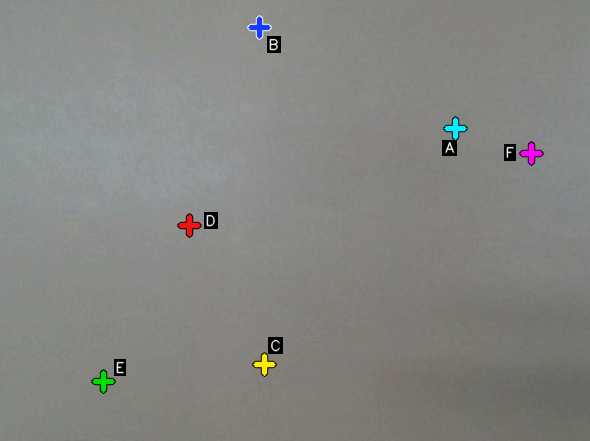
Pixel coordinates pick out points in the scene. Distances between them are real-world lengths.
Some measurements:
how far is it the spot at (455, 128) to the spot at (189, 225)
27.2 centimetres
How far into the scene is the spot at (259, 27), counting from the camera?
63.0 centimetres
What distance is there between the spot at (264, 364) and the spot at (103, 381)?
15.9 centimetres
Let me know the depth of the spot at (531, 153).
61.7 centimetres
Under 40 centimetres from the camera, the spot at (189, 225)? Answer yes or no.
no
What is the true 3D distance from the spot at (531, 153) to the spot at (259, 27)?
28.8 centimetres
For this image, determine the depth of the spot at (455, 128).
62.0 centimetres
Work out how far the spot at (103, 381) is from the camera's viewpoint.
64.1 centimetres
